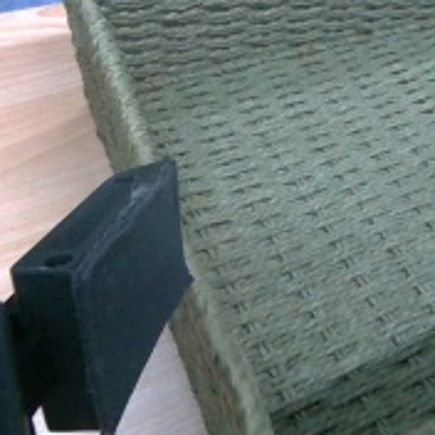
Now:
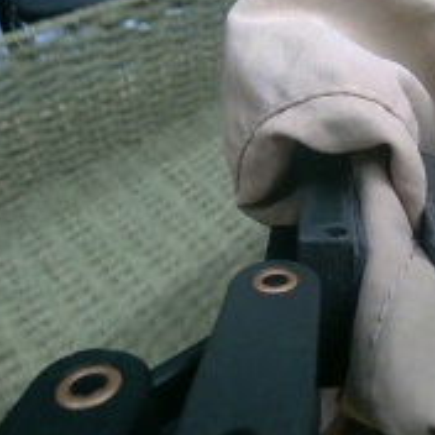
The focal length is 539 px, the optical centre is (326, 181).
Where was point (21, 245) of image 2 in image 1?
[239, 110]
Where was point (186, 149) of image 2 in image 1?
[418, 56]
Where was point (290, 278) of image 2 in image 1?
on the gripper
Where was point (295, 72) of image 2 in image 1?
out of view
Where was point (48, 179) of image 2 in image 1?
[274, 47]
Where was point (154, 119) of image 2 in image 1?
[392, 13]
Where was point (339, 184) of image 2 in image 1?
moved
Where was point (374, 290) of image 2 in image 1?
out of view
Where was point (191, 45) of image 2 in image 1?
out of view
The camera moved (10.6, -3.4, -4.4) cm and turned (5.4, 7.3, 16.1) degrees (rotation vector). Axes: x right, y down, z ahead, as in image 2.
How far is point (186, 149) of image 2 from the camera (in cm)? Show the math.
Match in image 1: (418, 56)
Lens distortion: small
Corrected for the turn = (418, 56) rotated by (-5.4, -7.3, -16.1) degrees = (318, 98)
Disparity in x = 318 - 186 = 132 px
Pixels from centre = 318 - 326 = -8 px
Depth = (focal length * move right - pixels from centre * move ahead) / disparity = (539 * 10.6 - (-8) * (-4.4)) / 132 = (5713.4 - 35.2) / 132 = 5678.2 / 132 = 43.0 cm
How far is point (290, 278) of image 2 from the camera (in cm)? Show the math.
Match in image 1: it moves with the camera, so can't triangulate
Depth by eye ≈ 7.6 cm
